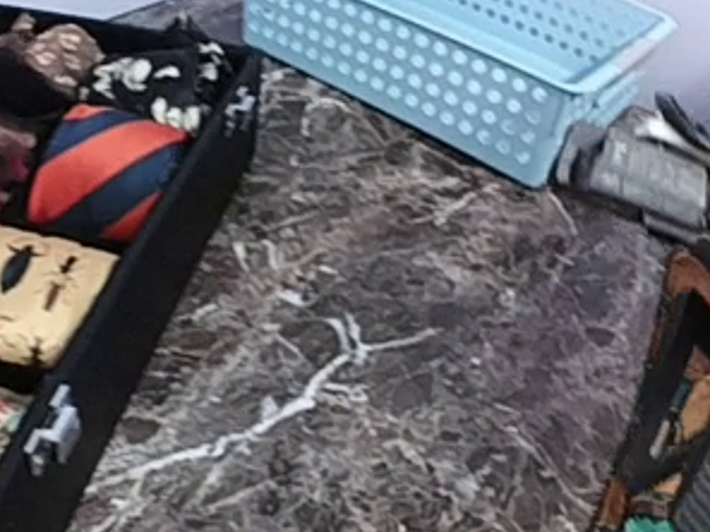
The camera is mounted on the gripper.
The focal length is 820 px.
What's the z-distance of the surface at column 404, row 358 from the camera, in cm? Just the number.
40.8

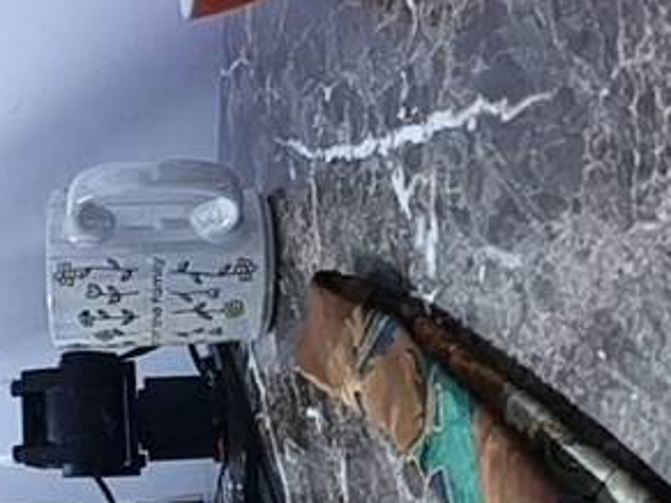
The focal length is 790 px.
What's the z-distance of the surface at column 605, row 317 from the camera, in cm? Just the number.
13.1

